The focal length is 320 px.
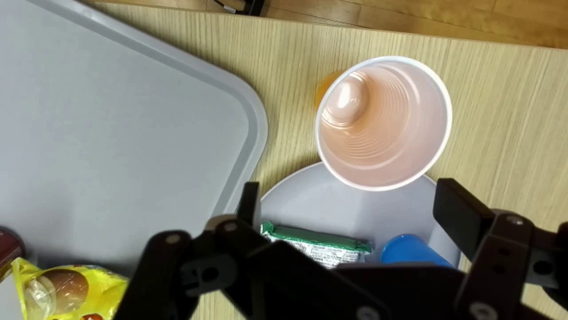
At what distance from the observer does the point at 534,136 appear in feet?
1.161

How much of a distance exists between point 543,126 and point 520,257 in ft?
1.138

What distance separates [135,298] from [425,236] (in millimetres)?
368

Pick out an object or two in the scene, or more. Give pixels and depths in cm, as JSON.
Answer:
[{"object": "green-and-white wrapped bar", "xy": [317, 245], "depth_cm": 35.1}, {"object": "round grey plate", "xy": [306, 189], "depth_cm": 35.4}]

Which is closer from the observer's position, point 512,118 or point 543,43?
point 512,118

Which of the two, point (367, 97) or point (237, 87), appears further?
point (367, 97)

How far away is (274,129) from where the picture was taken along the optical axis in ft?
1.096

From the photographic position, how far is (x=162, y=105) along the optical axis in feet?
1.036

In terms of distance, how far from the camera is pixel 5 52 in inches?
11.51

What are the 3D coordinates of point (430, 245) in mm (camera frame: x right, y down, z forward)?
(171, 106, 386)

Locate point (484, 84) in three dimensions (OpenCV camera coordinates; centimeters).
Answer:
(20.2, -7.3, 33.2)

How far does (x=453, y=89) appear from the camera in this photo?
13.04 inches

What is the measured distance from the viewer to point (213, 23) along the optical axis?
0.298m

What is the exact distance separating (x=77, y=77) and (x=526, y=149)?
1.536 ft

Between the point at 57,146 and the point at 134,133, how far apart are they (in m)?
0.077

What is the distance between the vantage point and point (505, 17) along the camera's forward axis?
1004 mm

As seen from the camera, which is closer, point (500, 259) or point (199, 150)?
point (500, 259)

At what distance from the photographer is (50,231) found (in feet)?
1.155
